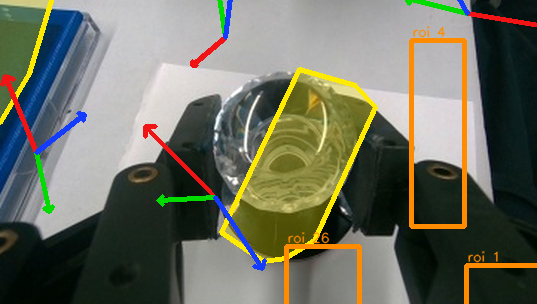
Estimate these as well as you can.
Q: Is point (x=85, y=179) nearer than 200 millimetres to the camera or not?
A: yes
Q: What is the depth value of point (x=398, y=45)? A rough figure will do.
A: approximately 159 millimetres
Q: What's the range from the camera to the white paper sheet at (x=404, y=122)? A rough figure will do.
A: approximately 144 millimetres
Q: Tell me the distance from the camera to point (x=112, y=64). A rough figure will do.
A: approximately 164 millimetres
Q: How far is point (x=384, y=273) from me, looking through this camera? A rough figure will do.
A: approximately 123 millimetres
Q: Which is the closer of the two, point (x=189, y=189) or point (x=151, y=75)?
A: point (x=189, y=189)
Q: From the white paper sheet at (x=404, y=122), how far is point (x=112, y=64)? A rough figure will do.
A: approximately 146 millimetres
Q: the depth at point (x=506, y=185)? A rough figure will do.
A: approximately 171 millimetres
